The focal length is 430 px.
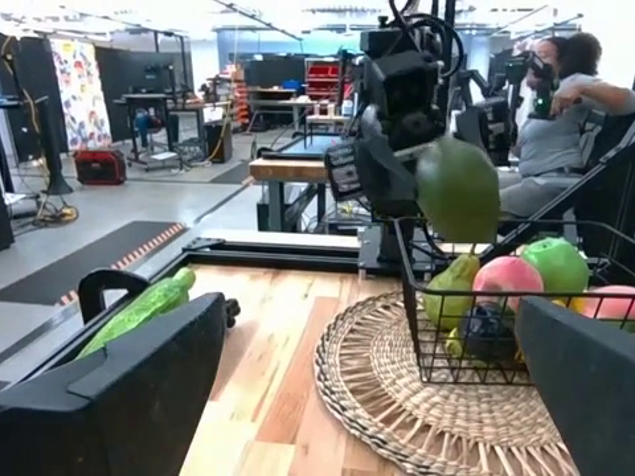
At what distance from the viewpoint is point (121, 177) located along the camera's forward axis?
4.854 metres

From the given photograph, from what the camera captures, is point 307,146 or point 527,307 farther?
point 307,146

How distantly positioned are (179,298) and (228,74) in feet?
17.295

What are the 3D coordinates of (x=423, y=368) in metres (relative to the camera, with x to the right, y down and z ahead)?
(0.116, 0.141, 0.458)

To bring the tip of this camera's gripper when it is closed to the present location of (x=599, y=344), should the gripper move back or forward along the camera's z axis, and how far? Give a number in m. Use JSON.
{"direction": "back", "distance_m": 0.034}

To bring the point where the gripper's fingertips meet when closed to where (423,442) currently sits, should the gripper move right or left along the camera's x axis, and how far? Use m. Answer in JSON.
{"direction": "right", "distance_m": 0.078}

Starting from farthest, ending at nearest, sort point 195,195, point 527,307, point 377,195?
point 195,195 → point 377,195 → point 527,307

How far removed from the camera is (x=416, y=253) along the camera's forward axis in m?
0.699

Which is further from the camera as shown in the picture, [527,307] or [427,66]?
[427,66]

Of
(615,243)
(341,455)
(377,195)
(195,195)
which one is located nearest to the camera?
(341,455)

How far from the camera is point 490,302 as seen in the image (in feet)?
1.423

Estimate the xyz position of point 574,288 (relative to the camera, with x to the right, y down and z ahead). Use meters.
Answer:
(0.297, 0.059, 0.476)

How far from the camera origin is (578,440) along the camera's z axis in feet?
0.267

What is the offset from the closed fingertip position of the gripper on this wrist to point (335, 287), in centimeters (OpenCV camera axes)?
(1.2, 5.7, 56.1)

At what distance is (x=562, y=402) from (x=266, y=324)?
506 mm

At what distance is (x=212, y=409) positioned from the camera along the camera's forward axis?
16.79 inches

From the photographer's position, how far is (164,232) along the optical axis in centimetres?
341.1

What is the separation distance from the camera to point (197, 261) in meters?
0.761

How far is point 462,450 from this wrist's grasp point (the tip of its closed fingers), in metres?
0.319

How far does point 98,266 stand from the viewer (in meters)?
2.809

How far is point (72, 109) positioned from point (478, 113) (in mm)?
5647

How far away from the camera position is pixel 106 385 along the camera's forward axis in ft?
0.203

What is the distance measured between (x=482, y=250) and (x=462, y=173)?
0.407 m

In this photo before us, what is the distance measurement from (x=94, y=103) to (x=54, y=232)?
2481 mm

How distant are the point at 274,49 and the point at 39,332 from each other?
4.246 metres

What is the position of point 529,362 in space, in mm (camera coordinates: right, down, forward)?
(50, 30, 98)

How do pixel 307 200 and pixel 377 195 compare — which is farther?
pixel 307 200
